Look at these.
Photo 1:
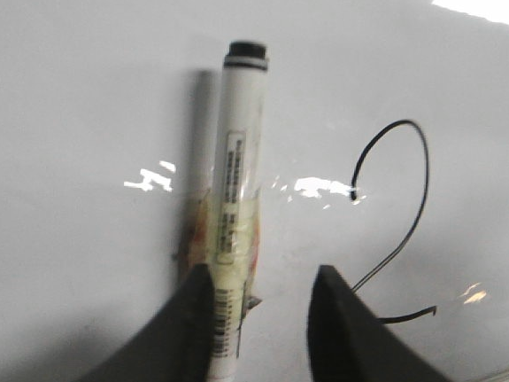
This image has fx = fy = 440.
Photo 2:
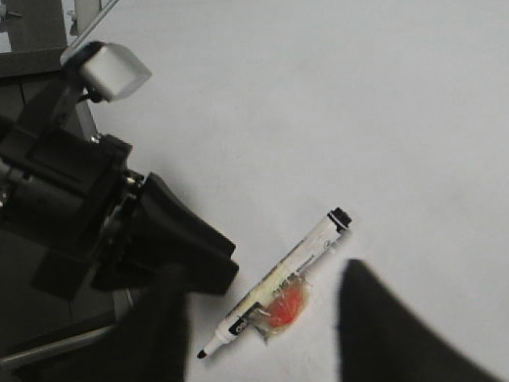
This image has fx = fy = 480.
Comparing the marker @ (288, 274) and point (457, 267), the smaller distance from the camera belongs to point (457, 267).
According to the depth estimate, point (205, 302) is 370 mm from the camera.
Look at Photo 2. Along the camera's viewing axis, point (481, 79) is 298 mm out.
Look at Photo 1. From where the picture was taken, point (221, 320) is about 156 mm away.
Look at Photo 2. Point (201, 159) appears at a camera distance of 441 mm.
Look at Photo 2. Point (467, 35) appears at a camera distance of 315 mm.
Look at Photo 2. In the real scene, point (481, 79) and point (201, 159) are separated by 243 mm, point to point.
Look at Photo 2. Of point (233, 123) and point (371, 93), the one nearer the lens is point (371, 93).
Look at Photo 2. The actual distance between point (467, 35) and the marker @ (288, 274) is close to 199 mm.
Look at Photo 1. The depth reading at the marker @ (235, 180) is 148 mm.
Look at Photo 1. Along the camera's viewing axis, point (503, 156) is 268 mm out.
